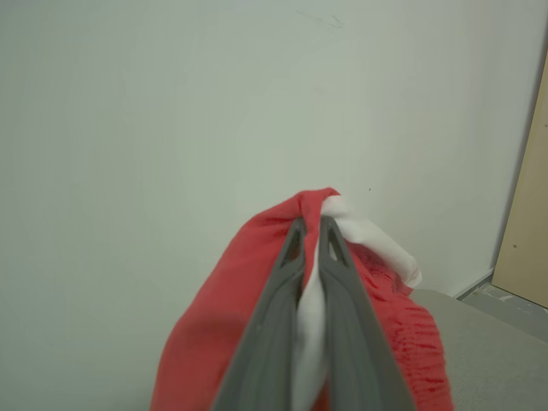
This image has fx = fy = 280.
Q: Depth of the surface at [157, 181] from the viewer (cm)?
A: roughly 40.4 cm
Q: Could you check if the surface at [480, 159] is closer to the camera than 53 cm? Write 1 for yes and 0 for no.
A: 0
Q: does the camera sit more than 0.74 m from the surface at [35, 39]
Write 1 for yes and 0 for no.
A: 0
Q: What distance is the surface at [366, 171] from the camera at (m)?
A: roughly 0.609 m
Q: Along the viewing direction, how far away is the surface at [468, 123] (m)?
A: roughly 0.787 m
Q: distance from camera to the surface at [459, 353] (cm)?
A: roughly 38.5 cm
